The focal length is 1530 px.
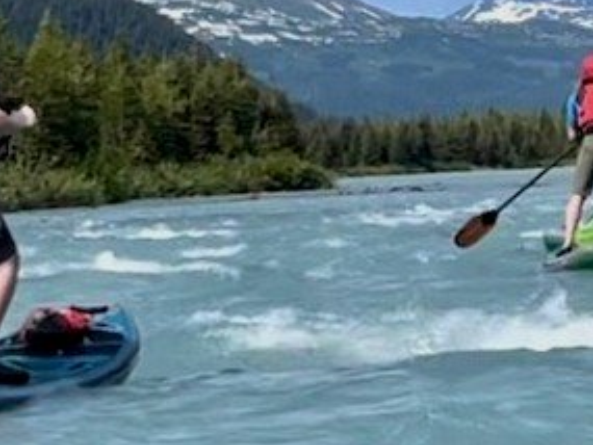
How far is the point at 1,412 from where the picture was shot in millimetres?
8613

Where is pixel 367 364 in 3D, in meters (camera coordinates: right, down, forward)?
(0.47, 0.94, 10.17)

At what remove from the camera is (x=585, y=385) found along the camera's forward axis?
866 cm

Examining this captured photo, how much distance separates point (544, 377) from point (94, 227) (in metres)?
28.5

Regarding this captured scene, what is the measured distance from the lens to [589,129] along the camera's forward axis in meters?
17.4

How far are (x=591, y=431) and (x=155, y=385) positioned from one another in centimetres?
326

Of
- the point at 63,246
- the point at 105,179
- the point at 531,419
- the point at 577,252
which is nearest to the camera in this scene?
the point at 531,419

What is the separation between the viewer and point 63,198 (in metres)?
61.7

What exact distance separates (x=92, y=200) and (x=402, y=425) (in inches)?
2242

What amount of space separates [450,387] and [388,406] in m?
0.61

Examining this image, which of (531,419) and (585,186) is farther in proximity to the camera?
(585,186)

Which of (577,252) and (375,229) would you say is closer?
(577,252)

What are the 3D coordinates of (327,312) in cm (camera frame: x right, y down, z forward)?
(28, 81, 1376)

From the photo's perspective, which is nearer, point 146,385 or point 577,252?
point 146,385

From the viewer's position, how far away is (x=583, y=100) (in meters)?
17.6

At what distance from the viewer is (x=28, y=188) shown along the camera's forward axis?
59.2 metres

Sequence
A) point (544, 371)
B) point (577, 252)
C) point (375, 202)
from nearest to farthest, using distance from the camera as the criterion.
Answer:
1. point (544, 371)
2. point (577, 252)
3. point (375, 202)

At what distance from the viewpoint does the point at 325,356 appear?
423 inches

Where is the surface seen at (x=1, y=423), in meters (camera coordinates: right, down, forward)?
(-1.59, 1.08, 8.30)

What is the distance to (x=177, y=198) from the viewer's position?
255 ft

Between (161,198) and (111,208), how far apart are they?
20064 mm

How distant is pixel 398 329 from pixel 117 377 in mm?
3089

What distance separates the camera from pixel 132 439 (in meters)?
7.73
